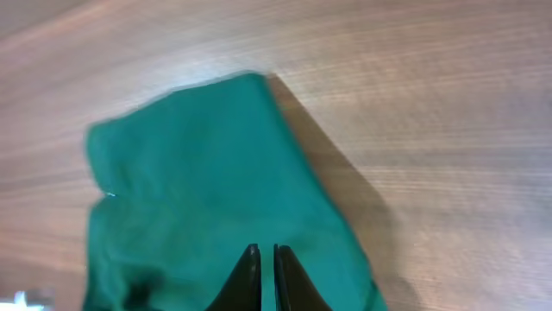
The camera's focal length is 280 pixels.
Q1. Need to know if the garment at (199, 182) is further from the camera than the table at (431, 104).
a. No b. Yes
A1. b. Yes

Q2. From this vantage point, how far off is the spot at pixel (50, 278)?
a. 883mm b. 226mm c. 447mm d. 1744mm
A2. c. 447mm

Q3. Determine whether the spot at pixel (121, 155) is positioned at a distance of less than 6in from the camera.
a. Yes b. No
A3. b. No

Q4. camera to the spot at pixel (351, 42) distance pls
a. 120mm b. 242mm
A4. b. 242mm

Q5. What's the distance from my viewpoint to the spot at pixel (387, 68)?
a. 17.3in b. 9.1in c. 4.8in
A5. b. 9.1in

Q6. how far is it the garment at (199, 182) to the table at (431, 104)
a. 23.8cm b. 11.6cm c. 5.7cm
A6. a. 23.8cm

